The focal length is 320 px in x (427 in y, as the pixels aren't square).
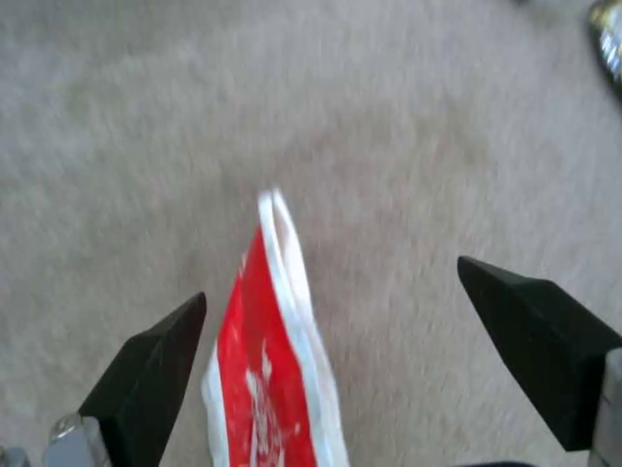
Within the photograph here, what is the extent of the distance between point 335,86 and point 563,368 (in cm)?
24.4

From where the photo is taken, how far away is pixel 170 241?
0.718 feet

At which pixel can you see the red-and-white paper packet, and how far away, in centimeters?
[272, 336], 14.8 centimeters

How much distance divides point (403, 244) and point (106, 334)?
21.4 centimetres

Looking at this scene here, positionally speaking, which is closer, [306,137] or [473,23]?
[306,137]

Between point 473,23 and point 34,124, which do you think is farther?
point 473,23

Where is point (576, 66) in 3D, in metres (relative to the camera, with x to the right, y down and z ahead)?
(0.309, -0.142, 0.368)

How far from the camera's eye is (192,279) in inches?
8.47

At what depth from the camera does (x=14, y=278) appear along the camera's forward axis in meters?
0.194

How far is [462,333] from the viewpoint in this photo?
9.72 inches

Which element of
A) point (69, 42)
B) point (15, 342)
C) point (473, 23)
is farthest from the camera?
point (473, 23)

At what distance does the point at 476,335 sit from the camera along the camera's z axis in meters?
0.249

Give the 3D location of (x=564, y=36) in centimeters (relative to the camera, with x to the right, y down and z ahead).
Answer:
(30.2, -17.3, 37.8)

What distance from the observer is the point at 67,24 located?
0.248 metres

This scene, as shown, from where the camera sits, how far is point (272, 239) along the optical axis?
14.7cm

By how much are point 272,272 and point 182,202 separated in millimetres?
116

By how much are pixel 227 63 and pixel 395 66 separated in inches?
6.21

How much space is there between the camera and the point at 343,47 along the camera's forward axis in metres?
0.301
